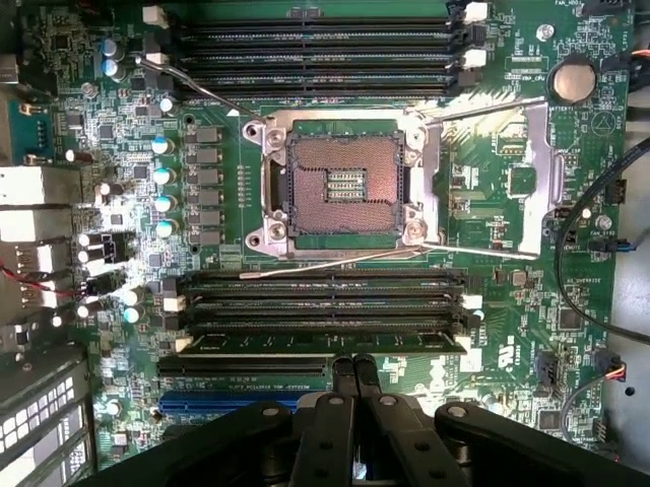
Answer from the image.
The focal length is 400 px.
The point at column 385, row 129 lies at roughly 20.1 centimetres from the camera.
The distance separating the point at column 124, row 419 and the ram at column 325, row 342 is roughly 12.6 centimetres.
Relative to the camera, the point at column 578, row 311 sits at a depth of 19.4 centimetres.
The depth of the processor socket at column 346, row 183 is 20.3 centimetres.
The camera is separated from the ram at column 325, row 342 by 19.8 centimetres.
